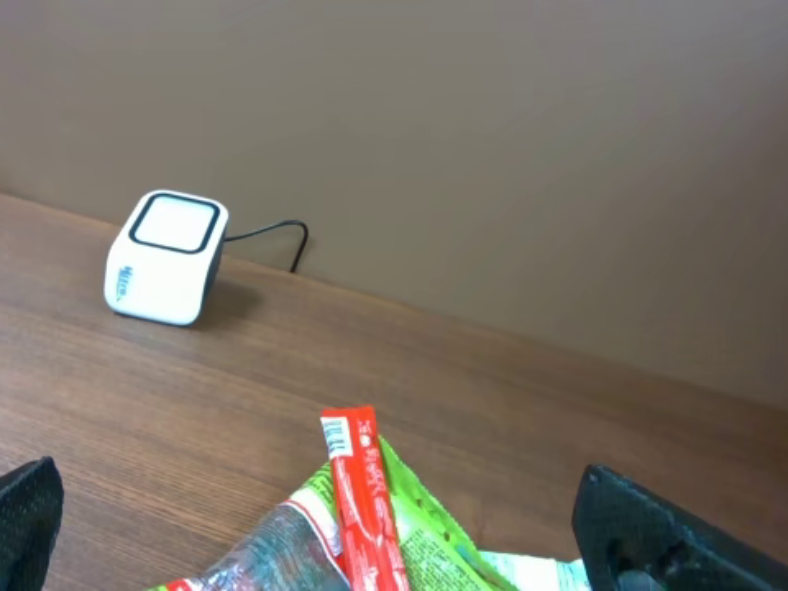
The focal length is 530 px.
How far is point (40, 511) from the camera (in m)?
0.09
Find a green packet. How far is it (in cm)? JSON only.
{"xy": [284, 557], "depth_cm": 26.4}
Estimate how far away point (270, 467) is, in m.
0.36
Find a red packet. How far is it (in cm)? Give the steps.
Location: (361, 536)
Opposite edges: (339, 505), (388, 495)
Span in pixels = √((388 - 339)² + (505 - 495)²) = 50 px
Real span ≈ 2.7 cm
Distance = focal length · real span / span in pixels = 530 · 2.7 / 50 = 28.6 cm
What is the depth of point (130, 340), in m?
0.45
